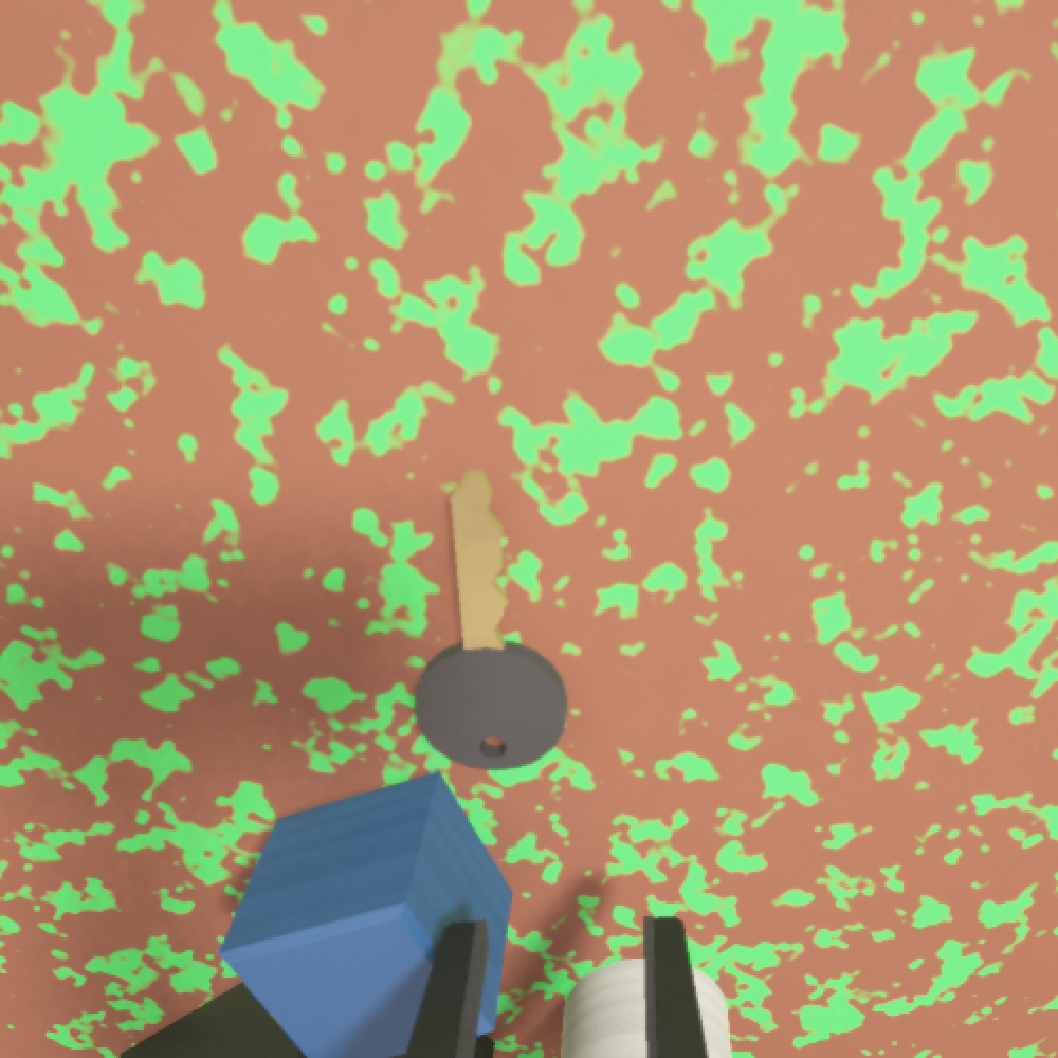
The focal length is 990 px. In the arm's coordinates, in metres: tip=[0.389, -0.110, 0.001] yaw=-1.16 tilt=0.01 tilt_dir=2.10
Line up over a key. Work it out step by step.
Key: pixel (485, 663)
Where the gripper would land: (575, 803)
Error right in the image ≈ -0.011 m
Error up in the image ≈ 0.030 m
Image right, in the arm's axes = (cos(yaw), sin(yaw)) = (cos(-1.16), sin(-1.16)) = (0.399, -0.917)
Image up, in the arm's axes = (-sin(yaw), cos(yaw)) = (0.917, 0.399)
Move = error right × image right + error up × image up = -0.011 × (0.399, -0.917) + 0.030 × (0.917, 0.399) = (0.023, 0.022) m
Goal = tip + move = (0.389, -0.110) + (0.023, 0.022) = (0.412, -0.088) m
Length of the move = √(0.023² + 0.022²) = 0.032 m
Lined up before moving (within 0.02 m)? 0.032 ≥ 0.02, so no
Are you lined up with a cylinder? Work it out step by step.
Cylinder: pixel (616, 1056)
Where the gripper would land: (575, 803)
Error right in the image ≈ 0.006 m
Error up in the image ≈ -0.037 m
Image right, in the arm's axes = (cos(yaw), sin(yaw)) = (cos(-1.16), sin(-1.16)) = (0.399, -0.917)
Image up, in the arm's axes = (-sin(yaw), cos(yaw)) = (0.917, 0.399)
Move = error right × image right + error up × image up = 0.006 × (0.399, -0.917) + (-0.037) × (0.917, 0.399) = (-0.032, -0.020) m
Goal = tip + move = (0.389, -0.110) + (-0.032, -0.020) = (0.357, -0.130) m
Length of the move = √((-0.032)² + (-0.020)²) = 0.038 m
Lined up (within 0.02 m)? 0.038 ≥ 0.02, so no
